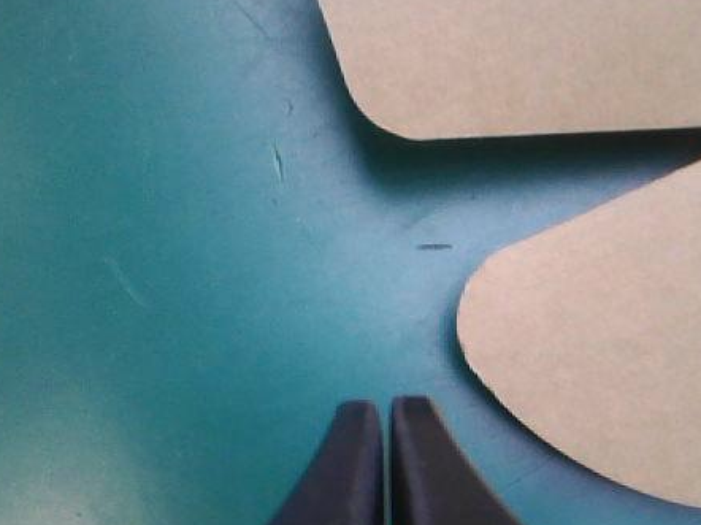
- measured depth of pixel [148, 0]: 8.8 in
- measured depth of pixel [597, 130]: 7.7 in
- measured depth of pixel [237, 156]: 8.5 in
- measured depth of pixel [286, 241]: 8.3 in
